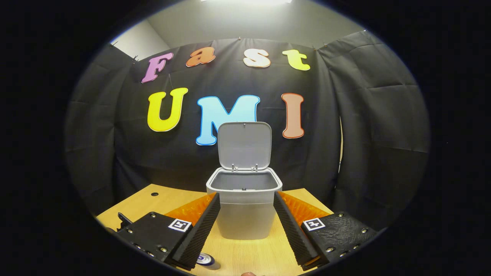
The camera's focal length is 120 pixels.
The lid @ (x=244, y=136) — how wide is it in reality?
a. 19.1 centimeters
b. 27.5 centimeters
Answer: a.
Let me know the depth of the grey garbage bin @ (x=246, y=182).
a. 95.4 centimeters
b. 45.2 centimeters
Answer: b.
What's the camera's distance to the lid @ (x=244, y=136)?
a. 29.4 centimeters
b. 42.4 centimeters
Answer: b.
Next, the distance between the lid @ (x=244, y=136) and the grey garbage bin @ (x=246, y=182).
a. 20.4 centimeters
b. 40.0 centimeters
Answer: a.
